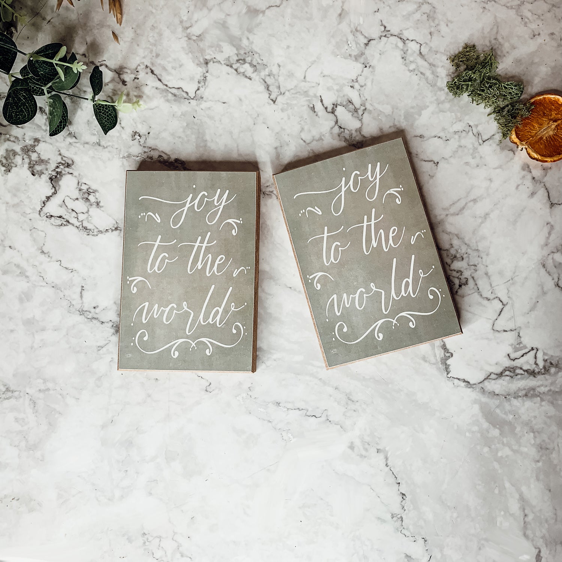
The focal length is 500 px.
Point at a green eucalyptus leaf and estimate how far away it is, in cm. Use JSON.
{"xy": [54, 111], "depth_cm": 38.5}
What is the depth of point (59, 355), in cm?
41.4
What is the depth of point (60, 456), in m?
0.414
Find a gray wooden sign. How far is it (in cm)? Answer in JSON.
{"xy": [366, 253], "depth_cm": 39.1}
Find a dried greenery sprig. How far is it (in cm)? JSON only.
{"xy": [488, 87], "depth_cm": 38.7}
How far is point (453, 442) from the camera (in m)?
0.408
